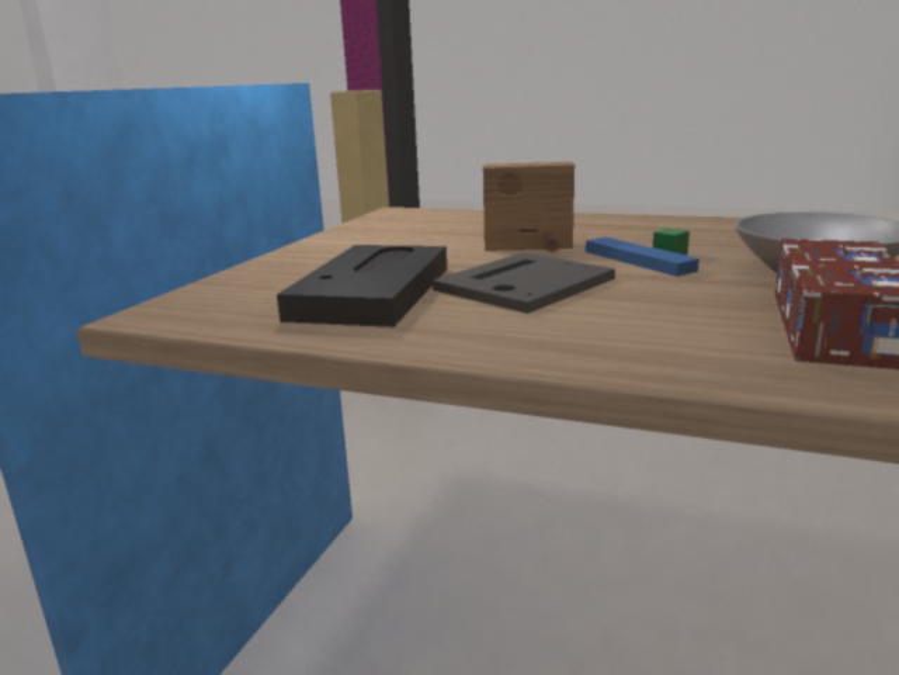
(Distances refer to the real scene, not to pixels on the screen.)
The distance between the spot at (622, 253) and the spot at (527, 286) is 7 inches.
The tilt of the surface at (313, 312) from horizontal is 90 degrees.
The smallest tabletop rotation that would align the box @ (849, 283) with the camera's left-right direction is 71 degrees.
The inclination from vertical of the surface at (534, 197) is 0 degrees.
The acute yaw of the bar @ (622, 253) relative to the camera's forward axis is 30 degrees.
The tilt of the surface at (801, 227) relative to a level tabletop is 52 degrees.
